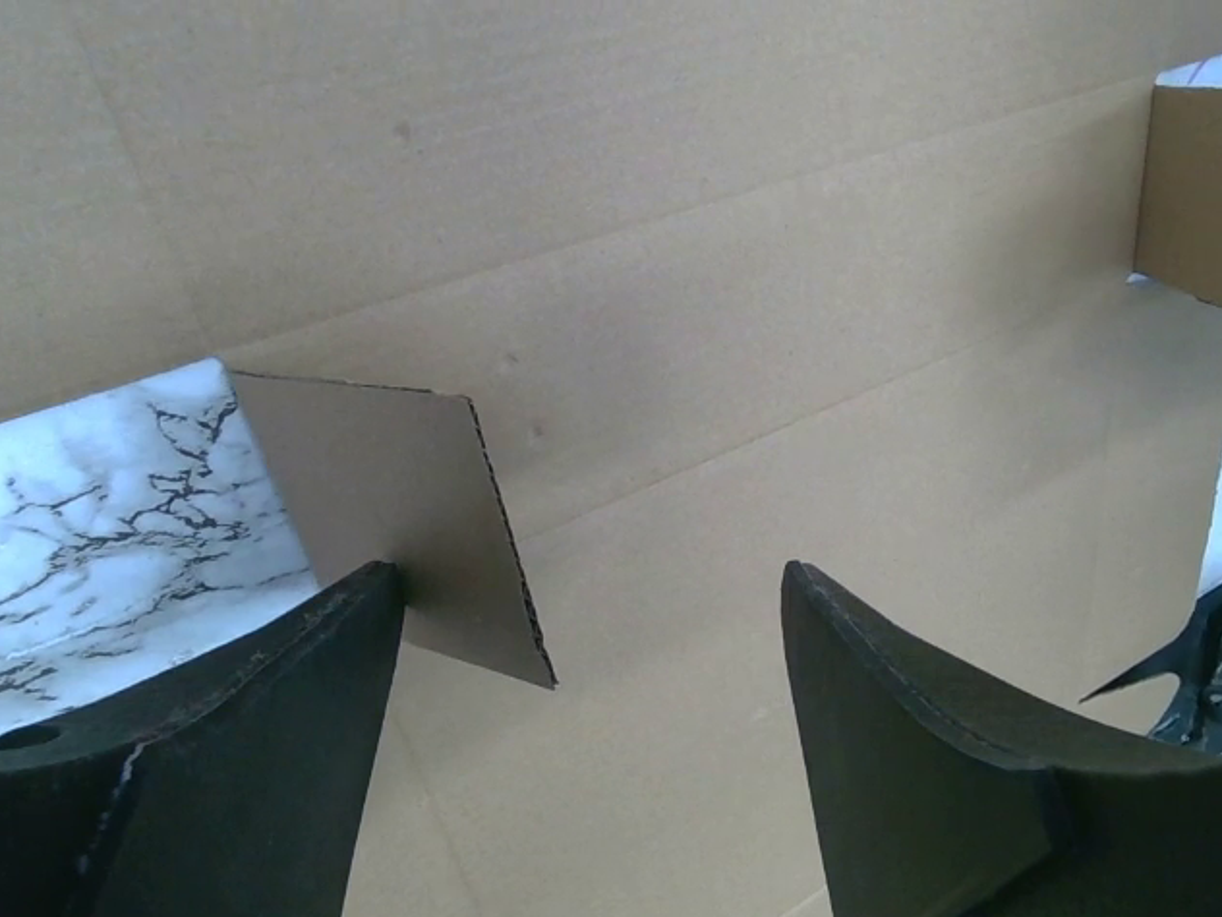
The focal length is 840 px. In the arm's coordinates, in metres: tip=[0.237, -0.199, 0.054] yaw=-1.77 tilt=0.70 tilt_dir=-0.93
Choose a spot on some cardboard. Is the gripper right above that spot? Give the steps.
Cardboard: at (710, 227)
Going straight down, the gripper lands at: (503, 501)
Gap right in the image ≈ 0.050 m
Gap up in the image ≈ 0.056 m
Image right, in the arm's axes = (cos(yaw), sin(yaw)) = (cos(-1.77), sin(-1.77)) = (-0.198, -0.980)
Image up, in the arm's axes = (-sin(yaw), cos(yaw)) = (0.980, -0.198)
Move = gap right × image right + gap up × image up = 0.050 × (-0.198, -0.980) + 0.056 × (0.980, -0.198) = (0.045, -0.060) m
Goal = tip + move = (0.237, -0.199) + (0.045, -0.060) = (0.282, -0.259) m
Distance to move = √(0.045² + (-0.060)²) = 0.075 m
Lined up (within 0.02 m)? 0.075 ≥ 0.02, so no
